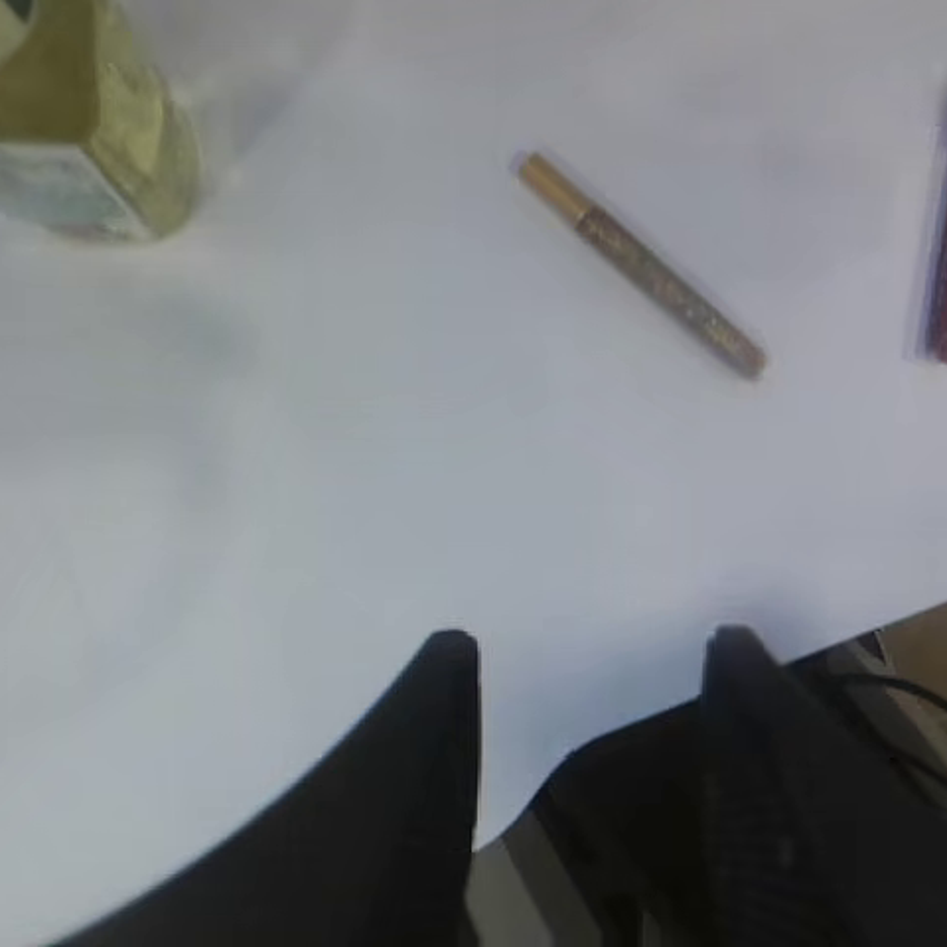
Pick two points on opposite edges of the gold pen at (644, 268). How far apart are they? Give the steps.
True size ≈ 12.7 cm
Edge pixels: (524, 162), (760, 371)
Size in pixels = √((760 − 524)² + (371 − 162)²) = 315 px
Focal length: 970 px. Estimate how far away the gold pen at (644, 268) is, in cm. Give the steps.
Distance from the camera = focal length × true size ÷ size in pixels = 970 × 12.7 ÷ 315 = 39.1 cm
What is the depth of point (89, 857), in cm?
36.0
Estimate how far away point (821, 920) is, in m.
0.071
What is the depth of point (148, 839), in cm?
36.4
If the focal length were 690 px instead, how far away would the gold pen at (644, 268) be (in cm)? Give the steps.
Distance from the camera = focal length × true size ÷ size in pixels = 690 × 12.7 ÷ 315 = 27.8 cm
